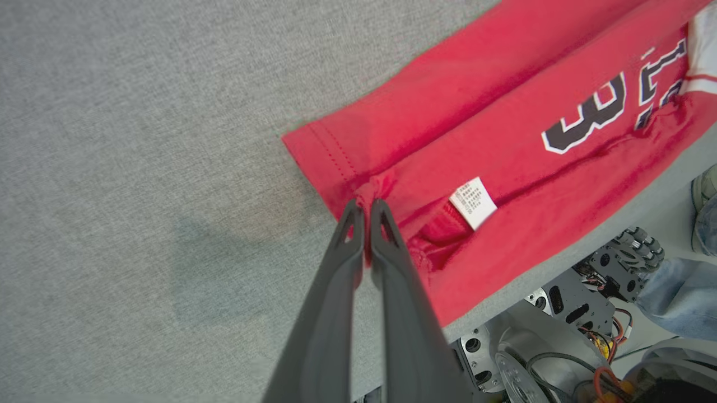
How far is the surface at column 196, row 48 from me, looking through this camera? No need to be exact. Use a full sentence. Measured from the camera, the surface at column 196, row 48 is 13 cm away.
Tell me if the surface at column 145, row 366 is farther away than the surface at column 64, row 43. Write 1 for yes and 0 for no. 1
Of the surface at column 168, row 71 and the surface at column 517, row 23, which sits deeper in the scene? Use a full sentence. Depth comparison of the surface at column 168, row 71 and the surface at column 517, row 23: the farther is the surface at column 517, row 23.
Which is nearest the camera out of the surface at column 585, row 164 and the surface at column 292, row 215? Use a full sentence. Out of the surface at column 585, row 164 and the surface at column 292, row 215, closest to the camera is the surface at column 292, row 215.
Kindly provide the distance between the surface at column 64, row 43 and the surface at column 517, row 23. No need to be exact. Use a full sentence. In the real scene, the surface at column 64, row 43 and the surface at column 517, row 23 are separated by 25 cm, point to point.
